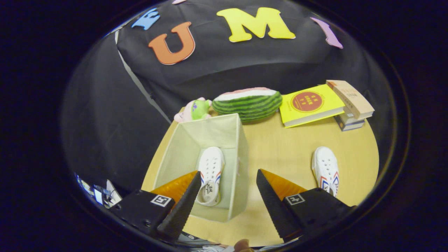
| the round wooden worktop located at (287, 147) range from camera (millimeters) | 330 |
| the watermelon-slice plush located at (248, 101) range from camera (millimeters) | 374 |
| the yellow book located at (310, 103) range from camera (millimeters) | 325 |
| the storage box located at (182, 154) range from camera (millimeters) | 300 |
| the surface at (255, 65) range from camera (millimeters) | 481 |
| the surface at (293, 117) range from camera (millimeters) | 357 |
